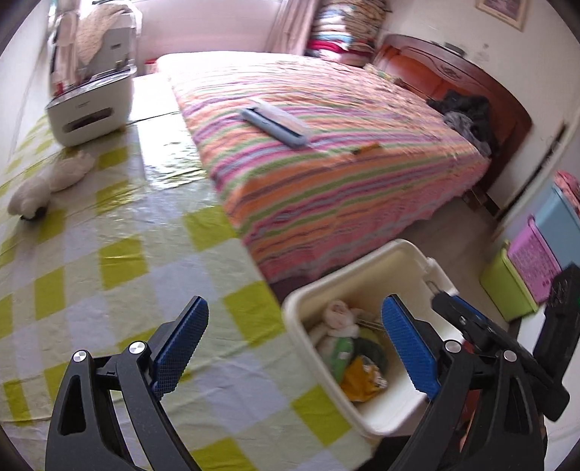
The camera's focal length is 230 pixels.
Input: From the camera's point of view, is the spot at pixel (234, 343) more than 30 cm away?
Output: no
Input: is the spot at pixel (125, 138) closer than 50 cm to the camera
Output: yes
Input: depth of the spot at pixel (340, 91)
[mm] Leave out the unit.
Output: 759
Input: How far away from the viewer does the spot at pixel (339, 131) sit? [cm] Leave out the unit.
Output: 47.3
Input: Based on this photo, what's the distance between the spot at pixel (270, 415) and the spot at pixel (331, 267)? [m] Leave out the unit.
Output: 0.512
